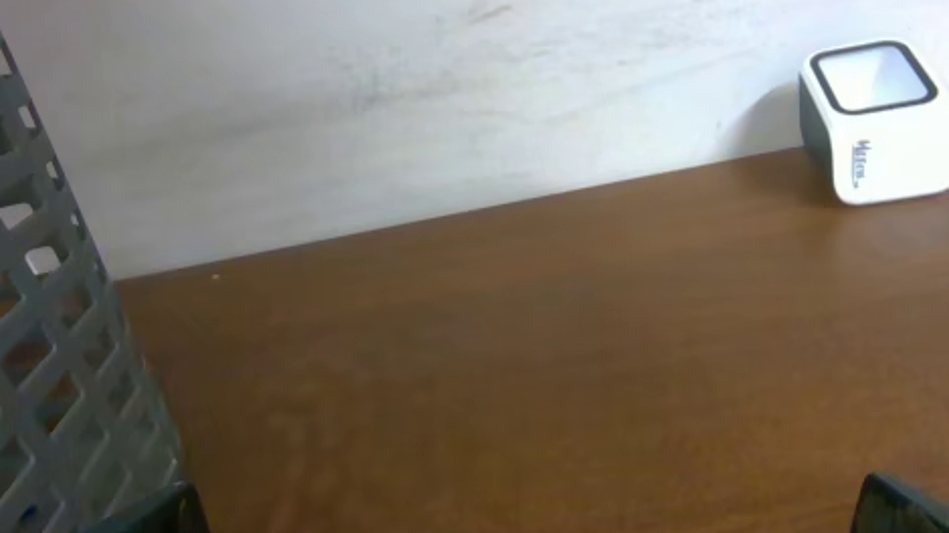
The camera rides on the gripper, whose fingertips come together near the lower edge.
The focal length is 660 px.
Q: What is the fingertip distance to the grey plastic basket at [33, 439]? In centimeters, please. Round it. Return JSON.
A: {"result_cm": 22}
